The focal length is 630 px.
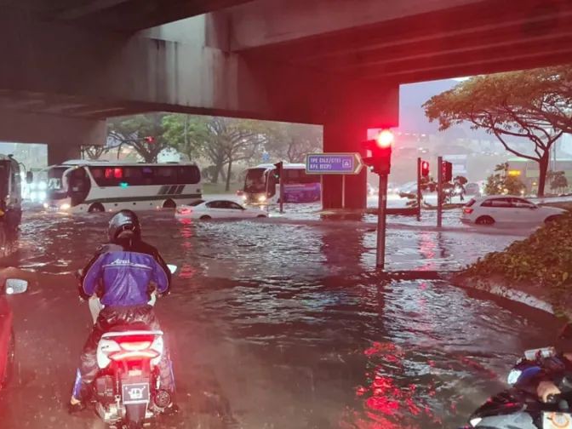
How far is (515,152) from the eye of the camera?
122 feet

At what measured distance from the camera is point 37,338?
22.5ft

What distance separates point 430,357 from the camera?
6.51 meters

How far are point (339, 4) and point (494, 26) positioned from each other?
4245mm

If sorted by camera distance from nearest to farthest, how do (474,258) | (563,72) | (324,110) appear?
(474,258)
(324,110)
(563,72)

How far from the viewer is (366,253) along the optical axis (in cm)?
1524

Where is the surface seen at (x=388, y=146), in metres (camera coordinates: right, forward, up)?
(1.93, 12.30, 1.29)

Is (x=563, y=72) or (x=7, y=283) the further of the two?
(x=563, y=72)

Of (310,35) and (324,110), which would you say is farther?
(324,110)

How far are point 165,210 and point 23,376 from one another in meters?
26.6

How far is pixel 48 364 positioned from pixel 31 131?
3148 centimetres

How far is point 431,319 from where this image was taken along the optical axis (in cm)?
826

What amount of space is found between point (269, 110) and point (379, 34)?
553 cm

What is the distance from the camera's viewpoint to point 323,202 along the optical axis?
2988 cm

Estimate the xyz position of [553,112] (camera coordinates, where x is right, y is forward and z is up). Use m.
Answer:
(14.72, 36.63, 5.63)

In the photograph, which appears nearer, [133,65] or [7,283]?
[7,283]

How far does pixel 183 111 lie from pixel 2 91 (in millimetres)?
6907

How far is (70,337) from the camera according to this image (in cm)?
697

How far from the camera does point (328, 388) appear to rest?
5423 mm

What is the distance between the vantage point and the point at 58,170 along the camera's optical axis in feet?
96.7

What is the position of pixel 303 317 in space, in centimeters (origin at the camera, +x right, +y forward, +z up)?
(22, 828, -134)

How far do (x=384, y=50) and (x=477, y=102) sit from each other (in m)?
14.0

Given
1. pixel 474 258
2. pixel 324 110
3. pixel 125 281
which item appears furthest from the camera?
pixel 324 110
